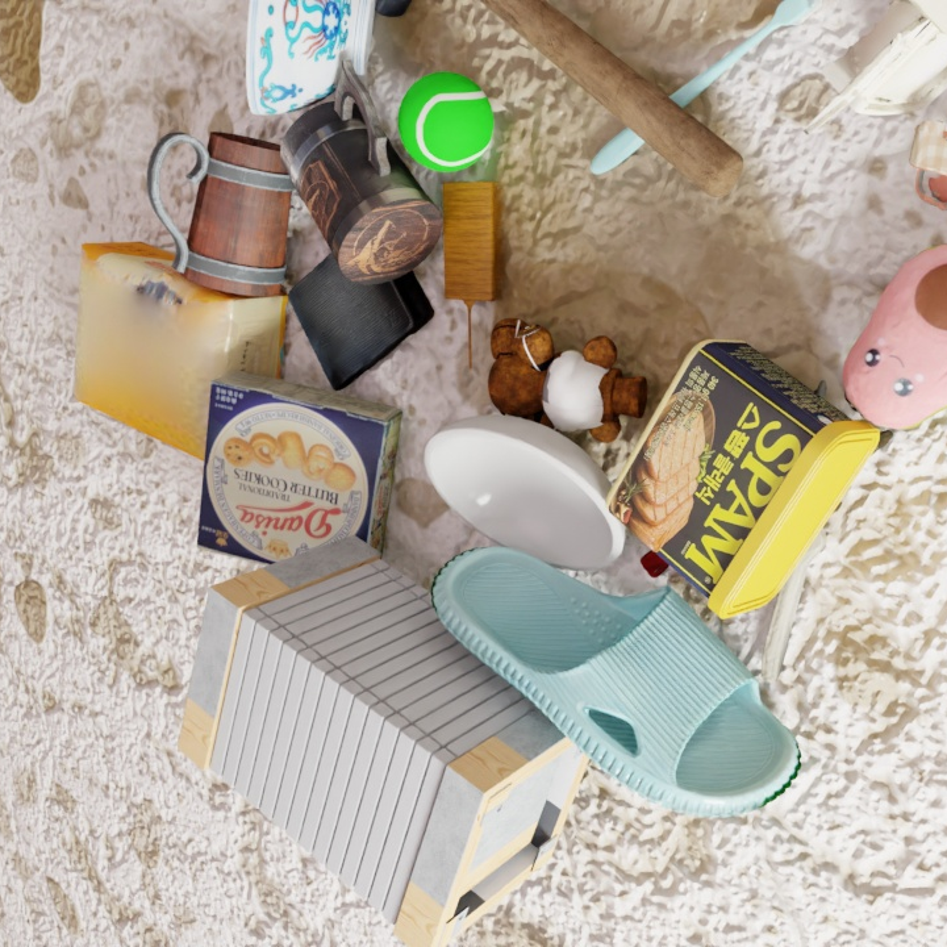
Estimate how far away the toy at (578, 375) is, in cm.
81.1
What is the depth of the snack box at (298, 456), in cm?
95.2
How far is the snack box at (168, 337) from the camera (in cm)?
102.2
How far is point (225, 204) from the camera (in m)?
0.894
